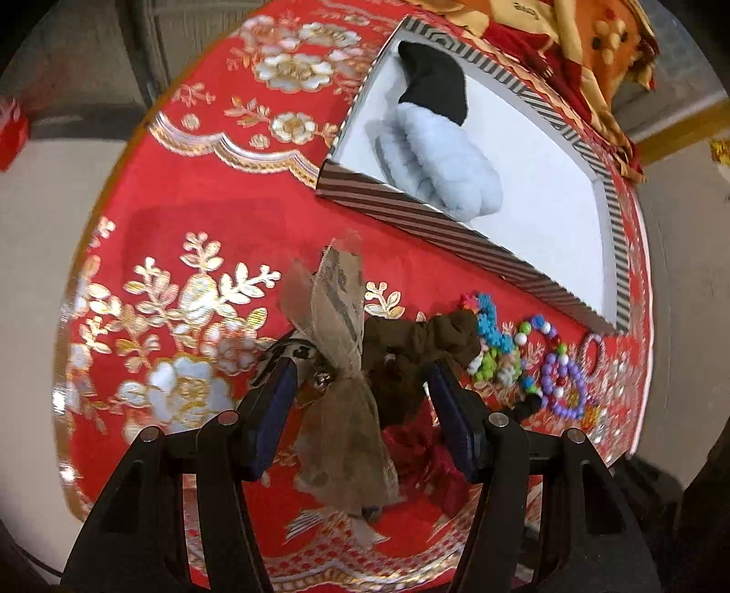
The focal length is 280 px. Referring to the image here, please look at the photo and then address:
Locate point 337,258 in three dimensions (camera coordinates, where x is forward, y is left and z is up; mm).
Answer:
(124, 10, 17)

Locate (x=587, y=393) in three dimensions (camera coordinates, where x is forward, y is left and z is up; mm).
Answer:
(216, -243, -103)

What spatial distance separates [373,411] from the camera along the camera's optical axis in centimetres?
10.4

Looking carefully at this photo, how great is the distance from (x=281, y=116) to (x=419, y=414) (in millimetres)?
200

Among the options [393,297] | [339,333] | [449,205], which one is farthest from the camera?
[393,297]

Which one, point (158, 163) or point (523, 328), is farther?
point (523, 328)

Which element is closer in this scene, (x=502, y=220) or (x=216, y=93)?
(x=216, y=93)

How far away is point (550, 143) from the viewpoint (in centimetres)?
24.5

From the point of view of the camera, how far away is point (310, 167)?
154 mm

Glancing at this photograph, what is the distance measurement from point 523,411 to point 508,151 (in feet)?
0.738

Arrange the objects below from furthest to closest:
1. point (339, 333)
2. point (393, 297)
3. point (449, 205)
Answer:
point (393, 297) → point (449, 205) → point (339, 333)

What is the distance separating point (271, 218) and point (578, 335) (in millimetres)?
287

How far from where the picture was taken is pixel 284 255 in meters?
0.144

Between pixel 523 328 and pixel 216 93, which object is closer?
pixel 216 93

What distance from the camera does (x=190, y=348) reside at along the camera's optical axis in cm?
12.3

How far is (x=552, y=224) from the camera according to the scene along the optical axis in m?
0.217

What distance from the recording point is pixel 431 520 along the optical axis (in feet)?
0.488

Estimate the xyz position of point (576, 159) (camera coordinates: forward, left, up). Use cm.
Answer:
(25.6, -28.3, 18.2)

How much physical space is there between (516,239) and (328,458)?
0.658 ft

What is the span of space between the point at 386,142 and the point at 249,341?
5.49 inches

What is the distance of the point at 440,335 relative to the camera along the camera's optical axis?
137 mm

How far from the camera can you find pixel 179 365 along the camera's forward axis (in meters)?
0.120

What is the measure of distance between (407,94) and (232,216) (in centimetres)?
14.0
